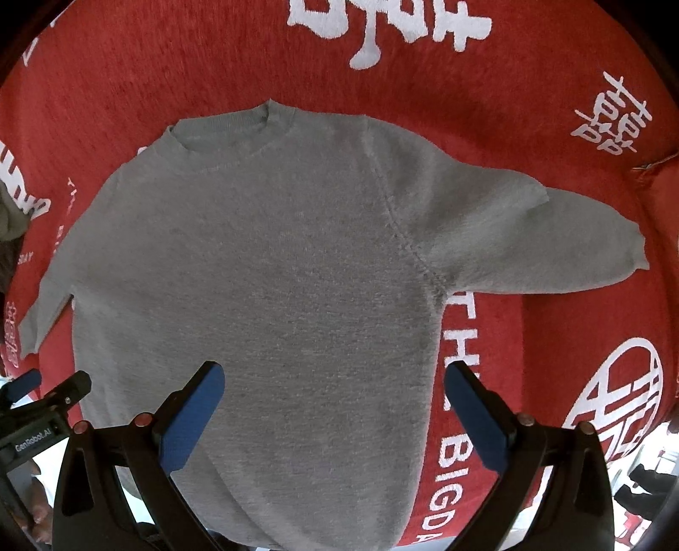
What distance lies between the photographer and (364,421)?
17.2cm

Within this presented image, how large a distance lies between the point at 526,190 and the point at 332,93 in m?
0.217

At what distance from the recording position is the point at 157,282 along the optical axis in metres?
0.206

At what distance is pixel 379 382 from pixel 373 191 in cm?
15.2

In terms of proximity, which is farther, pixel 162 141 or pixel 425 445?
pixel 162 141

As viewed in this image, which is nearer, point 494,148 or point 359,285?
point 359,285

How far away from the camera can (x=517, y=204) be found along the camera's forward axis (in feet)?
0.628

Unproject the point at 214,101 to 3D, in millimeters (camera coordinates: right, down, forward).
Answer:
(-132, -209, 212)

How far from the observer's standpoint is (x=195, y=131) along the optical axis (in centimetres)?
23.7

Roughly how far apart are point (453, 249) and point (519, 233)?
8.0cm

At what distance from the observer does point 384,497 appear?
0.524 feet

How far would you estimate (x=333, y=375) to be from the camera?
0.179 m

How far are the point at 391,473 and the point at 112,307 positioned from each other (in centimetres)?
31.1

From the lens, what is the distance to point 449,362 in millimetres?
184

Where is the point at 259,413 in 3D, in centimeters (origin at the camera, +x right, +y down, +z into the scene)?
(-5.6, 9.5, 17.7)

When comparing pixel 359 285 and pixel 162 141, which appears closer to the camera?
pixel 359 285

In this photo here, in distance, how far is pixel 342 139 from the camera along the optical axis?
0.225 meters

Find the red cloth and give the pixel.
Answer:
(530, 106)
